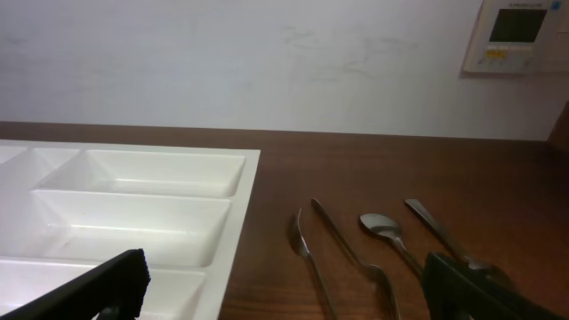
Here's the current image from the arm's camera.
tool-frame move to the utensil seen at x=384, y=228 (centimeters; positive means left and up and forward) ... (-12.8, -15.8, 22.3)
